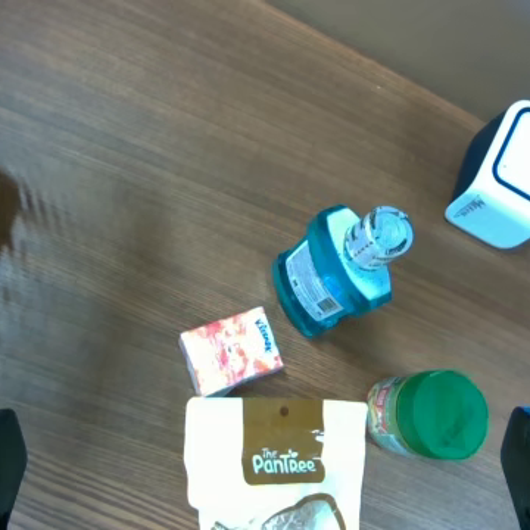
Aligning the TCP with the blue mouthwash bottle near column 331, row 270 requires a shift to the right.
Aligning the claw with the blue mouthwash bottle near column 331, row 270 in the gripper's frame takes 4.4 centimeters right and 7.1 centimeters down.
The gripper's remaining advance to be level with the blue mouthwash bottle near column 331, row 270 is 21.5 centimeters.
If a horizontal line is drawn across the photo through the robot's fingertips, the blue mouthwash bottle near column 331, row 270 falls above it.
